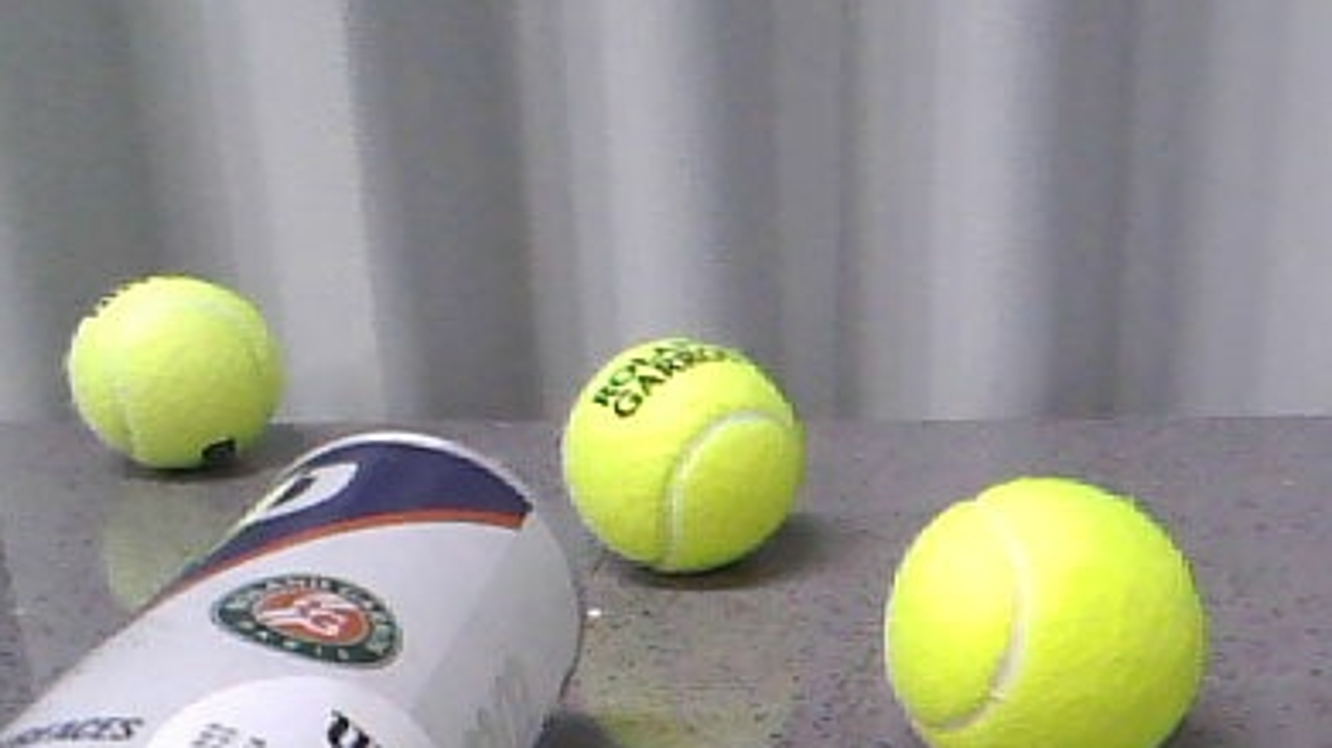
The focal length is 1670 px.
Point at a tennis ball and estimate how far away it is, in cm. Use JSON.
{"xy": [1050, 630], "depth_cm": 31.5}
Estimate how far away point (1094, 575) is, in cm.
32.0
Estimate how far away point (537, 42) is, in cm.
60.3
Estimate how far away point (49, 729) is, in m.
0.223
